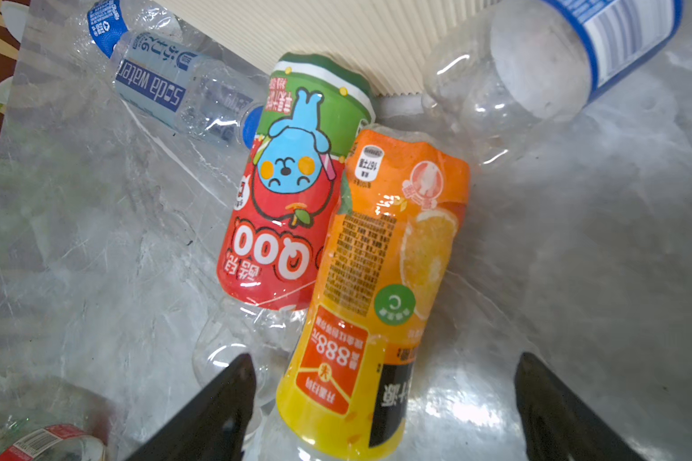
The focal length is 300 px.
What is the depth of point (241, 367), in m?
0.091
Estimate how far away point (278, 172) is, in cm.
14.9
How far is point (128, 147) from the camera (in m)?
0.306
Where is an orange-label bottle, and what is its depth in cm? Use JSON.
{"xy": [385, 230], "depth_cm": 12.1}
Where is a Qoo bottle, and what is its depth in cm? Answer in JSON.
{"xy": [278, 210], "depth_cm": 14.8}
